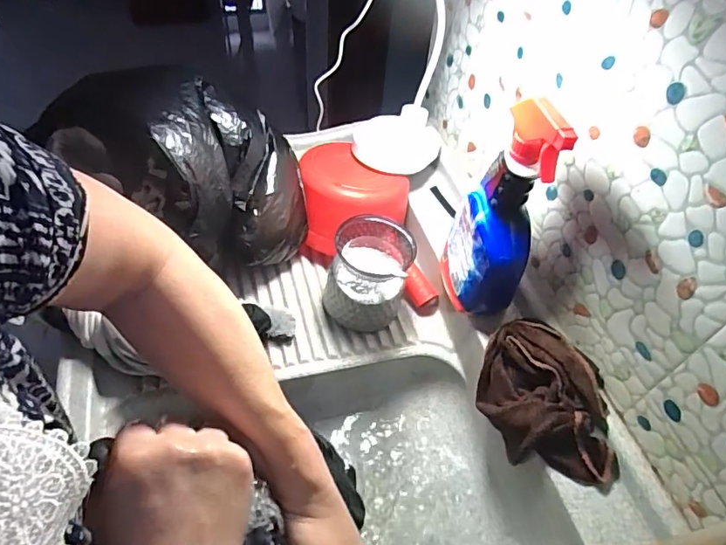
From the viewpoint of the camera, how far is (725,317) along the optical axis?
383 millimetres

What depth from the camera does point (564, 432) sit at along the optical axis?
19.85 inches

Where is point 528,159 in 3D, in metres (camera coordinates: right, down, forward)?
(0.162, -0.111, 0.483)

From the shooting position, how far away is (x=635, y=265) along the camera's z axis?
18.18 inches

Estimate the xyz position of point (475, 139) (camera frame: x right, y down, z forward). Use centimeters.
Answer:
(16.3, -19.3, 71.9)

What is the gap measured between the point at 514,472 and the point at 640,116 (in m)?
0.423

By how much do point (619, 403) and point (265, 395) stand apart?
381mm

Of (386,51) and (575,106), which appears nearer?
(575,106)

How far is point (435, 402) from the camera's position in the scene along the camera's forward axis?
707mm

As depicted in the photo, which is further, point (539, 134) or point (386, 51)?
point (386, 51)

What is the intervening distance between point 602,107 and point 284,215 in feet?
1.232

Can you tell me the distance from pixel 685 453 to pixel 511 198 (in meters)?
0.288

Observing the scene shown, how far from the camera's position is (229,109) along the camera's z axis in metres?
0.596

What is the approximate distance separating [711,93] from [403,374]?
470 millimetres

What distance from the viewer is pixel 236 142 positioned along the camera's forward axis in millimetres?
598

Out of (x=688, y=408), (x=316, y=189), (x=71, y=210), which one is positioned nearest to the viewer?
(x=71, y=210)

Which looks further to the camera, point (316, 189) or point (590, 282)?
point (316, 189)

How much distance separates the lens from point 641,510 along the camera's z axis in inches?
19.01

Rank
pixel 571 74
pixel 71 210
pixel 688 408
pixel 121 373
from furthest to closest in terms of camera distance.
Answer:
pixel 121 373, pixel 571 74, pixel 688 408, pixel 71 210

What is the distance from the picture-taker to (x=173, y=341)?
341mm

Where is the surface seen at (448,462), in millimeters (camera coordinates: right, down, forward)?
(116, 258, 672)

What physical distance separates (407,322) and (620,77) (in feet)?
1.273

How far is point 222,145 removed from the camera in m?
0.588
